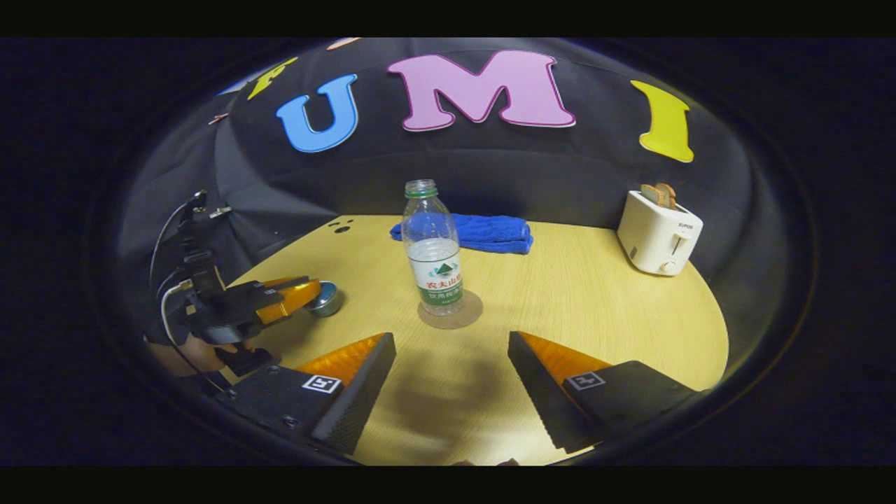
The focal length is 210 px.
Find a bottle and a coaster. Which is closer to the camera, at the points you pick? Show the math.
Bottle: pixel (428, 225), depth ≈ 21.3 cm
Coaster: pixel (456, 320), depth ≈ 27.0 cm
Depths: 21.3 < 27.0
Closer: bottle
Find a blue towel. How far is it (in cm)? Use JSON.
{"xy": [493, 240], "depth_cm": 44.0}
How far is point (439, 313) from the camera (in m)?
0.28
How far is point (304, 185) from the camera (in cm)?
56.3
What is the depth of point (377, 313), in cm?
29.4
